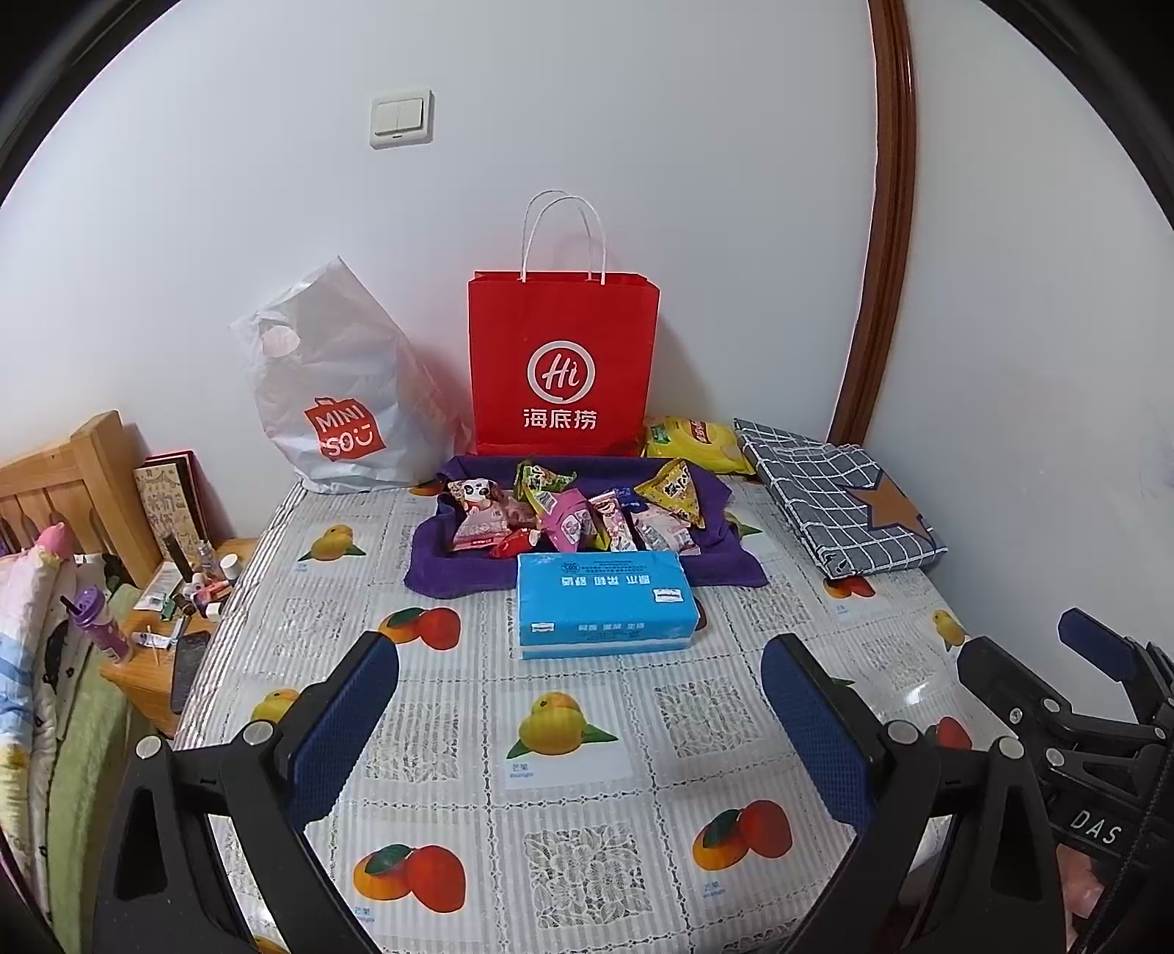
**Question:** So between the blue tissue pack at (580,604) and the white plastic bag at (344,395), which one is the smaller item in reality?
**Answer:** The blue tissue pack.

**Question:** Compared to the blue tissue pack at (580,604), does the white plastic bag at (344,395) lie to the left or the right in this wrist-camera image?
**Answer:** Left.

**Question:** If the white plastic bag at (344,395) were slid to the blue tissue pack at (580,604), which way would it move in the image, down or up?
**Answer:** Down.

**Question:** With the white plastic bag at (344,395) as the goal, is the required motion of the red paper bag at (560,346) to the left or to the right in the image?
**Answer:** Left.

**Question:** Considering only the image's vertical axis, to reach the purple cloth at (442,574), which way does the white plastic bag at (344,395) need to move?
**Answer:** Down.

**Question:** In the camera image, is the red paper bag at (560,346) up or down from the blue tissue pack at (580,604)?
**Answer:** Up.

